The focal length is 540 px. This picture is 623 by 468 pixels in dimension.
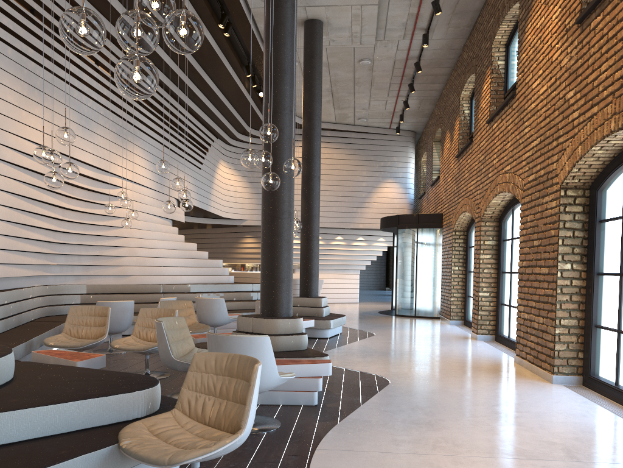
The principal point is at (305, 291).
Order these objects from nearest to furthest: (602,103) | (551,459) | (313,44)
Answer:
(551,459), (602,103), (313,44)

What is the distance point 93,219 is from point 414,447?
7.59m

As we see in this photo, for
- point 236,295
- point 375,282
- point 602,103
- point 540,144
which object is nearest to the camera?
point 602,103

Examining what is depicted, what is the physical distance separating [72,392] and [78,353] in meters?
2.66

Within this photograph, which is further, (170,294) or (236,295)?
(236,295)

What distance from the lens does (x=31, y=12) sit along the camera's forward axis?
23.7 ft

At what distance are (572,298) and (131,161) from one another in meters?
8.02

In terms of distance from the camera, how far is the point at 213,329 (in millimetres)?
9832

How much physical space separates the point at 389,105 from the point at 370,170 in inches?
119

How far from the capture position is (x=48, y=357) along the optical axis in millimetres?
5269

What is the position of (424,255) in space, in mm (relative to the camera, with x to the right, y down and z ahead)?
(3163, -968, 14246)

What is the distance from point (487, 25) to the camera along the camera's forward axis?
9619mm

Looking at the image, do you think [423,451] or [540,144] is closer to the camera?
[423,451]

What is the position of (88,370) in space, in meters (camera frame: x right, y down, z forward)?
(-1.46, 0.53, 3.62)

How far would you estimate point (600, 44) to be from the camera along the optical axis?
5061 mm

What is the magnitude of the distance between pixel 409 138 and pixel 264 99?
13700 mm

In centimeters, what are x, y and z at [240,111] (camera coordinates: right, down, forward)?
(-187, -521, 1548)

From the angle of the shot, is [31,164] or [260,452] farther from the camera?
[31,164]

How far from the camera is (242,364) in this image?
3.02 meters

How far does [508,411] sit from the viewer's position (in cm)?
485

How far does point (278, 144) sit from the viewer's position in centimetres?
595

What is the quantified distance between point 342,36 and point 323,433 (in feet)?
30.5

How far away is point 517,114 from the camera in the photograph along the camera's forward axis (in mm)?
7668
